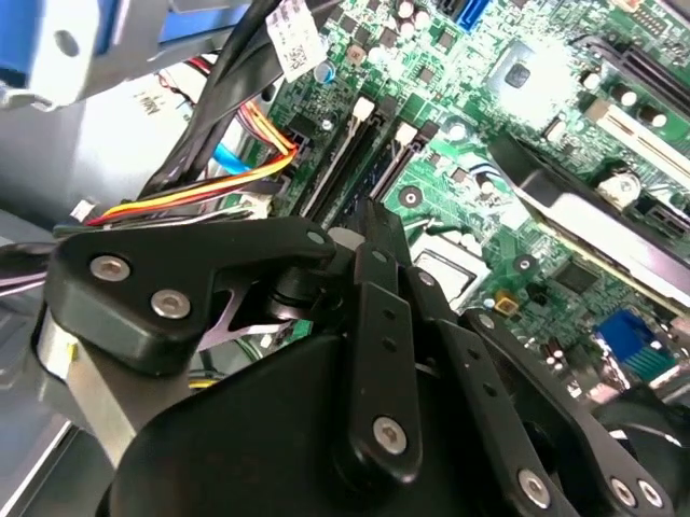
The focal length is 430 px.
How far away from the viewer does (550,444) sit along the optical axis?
9.4cm

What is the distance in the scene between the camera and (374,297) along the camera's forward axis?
96 mm

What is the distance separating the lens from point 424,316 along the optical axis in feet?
0.356

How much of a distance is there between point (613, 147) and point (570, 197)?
83 mm

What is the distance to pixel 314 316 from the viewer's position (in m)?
0.114

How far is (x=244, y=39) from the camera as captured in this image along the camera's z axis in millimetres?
129

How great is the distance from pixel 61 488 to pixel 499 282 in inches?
10.91

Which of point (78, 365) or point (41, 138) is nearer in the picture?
point (78, 365)

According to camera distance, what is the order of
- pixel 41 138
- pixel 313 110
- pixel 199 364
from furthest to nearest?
pixel 199 364 → pixel 41 138 → pixel 313 110

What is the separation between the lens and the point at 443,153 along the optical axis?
0.203m

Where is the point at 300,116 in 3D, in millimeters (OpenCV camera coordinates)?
(-20, -65, 198)

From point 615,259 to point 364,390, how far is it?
0.406ft

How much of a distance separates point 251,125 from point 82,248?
0.326 ft

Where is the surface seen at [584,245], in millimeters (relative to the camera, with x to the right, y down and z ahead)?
(84, -4, 148)

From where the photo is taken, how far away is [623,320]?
240 millimetres

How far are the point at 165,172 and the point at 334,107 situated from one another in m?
0.081

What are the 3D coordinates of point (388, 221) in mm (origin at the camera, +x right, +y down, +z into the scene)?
(16, -13, 156)

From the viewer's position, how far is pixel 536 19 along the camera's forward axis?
17.1 centimetres

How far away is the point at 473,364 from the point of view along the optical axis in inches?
3.52

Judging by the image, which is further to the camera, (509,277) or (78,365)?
(509,277)

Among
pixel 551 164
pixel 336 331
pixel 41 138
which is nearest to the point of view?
pixel 336 331

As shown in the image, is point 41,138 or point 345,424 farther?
point 41,138

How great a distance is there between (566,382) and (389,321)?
0.238 meters
